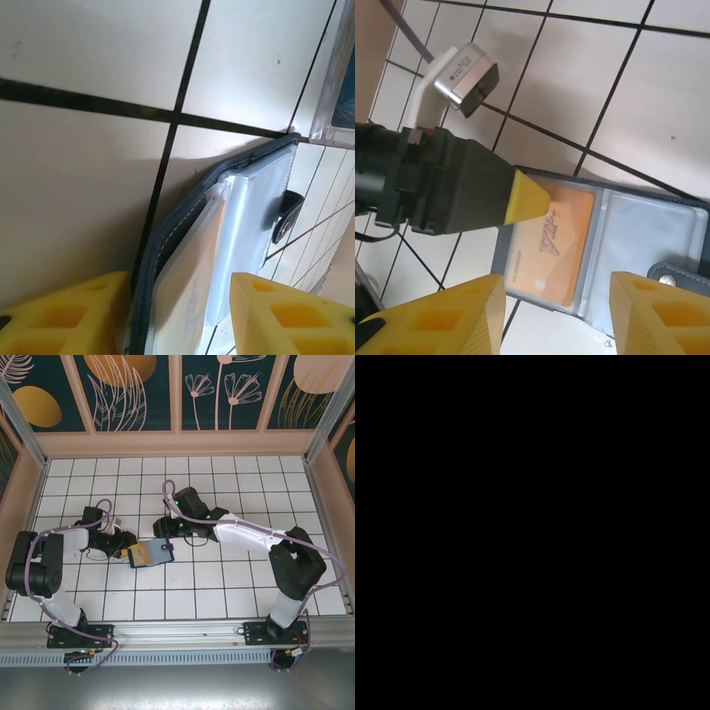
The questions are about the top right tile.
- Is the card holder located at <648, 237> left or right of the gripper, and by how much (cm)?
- Roughly 6.1 centimeters right.
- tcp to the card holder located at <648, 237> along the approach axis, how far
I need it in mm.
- Around 85 millimeters forward.
